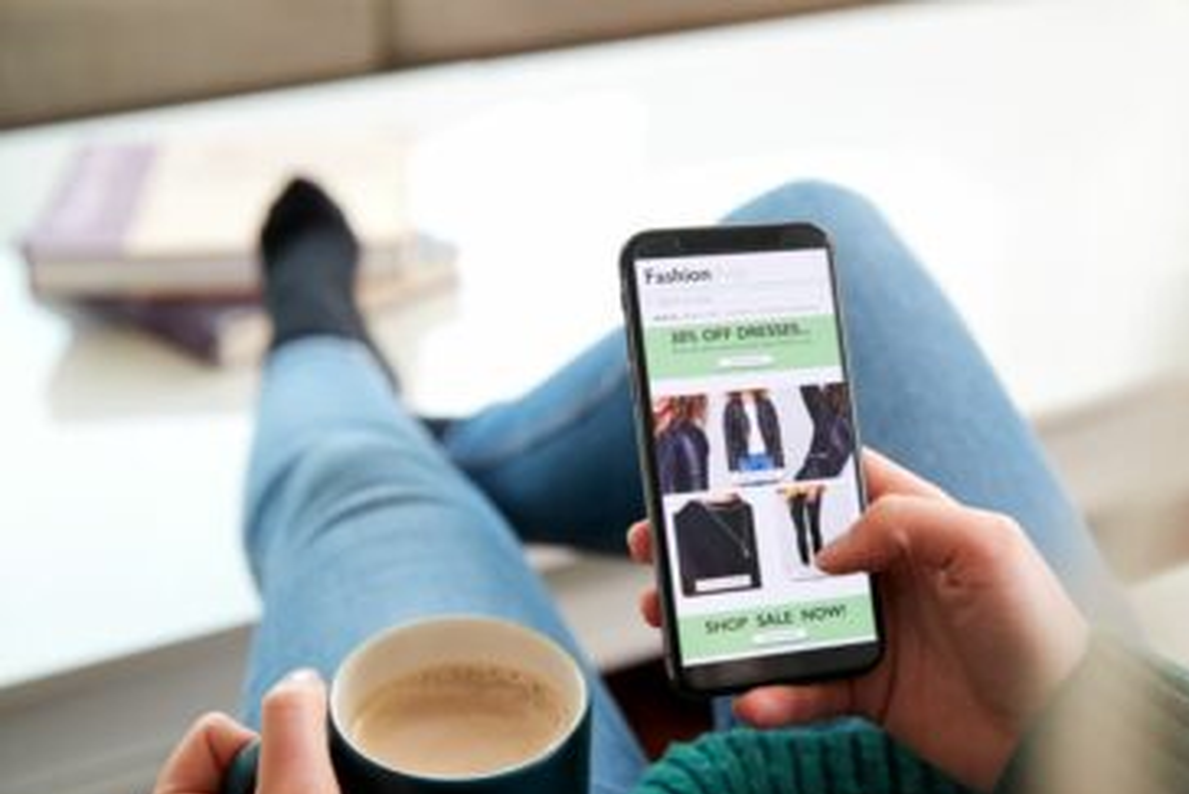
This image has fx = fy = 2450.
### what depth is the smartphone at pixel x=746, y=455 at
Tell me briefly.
It's about 80.1 cm away.

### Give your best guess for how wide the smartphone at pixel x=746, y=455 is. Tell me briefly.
It measures about 7.0 cm.

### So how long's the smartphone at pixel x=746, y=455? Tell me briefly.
15.0 cm end to end.

